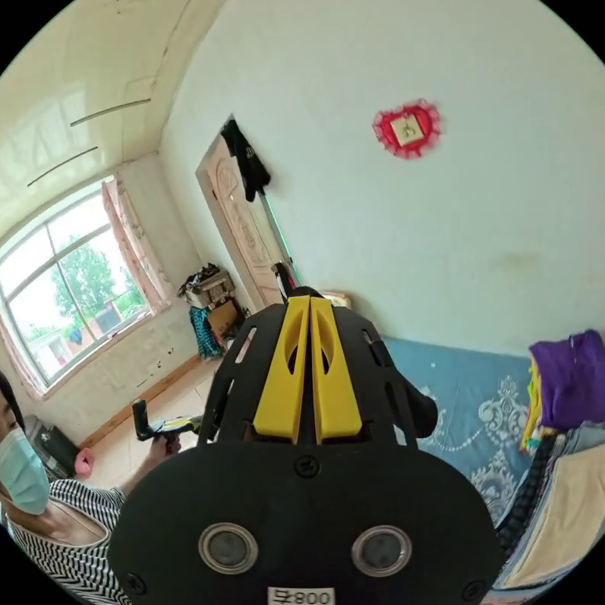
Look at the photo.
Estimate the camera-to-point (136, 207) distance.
I'd estimate 239.6 centimetres.
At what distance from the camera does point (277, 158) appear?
107.0 centimetres, roughly.
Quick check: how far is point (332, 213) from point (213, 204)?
approx 154.4 centimetres
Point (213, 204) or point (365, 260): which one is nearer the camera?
Point (365, 260) is closer.
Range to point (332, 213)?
102.4 centimetres.
